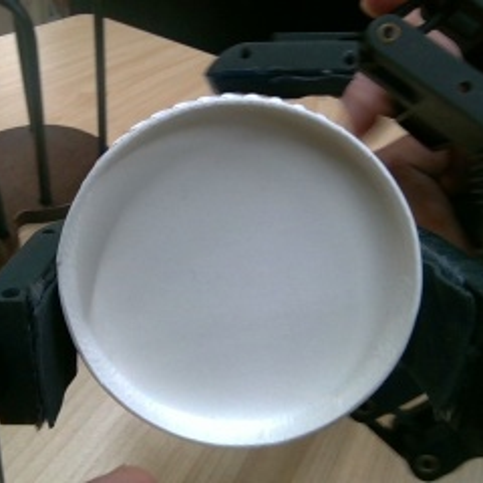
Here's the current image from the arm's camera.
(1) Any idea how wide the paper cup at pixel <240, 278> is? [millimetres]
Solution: about 63 mm
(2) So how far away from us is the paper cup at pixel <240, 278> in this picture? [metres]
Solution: about 0.082 m
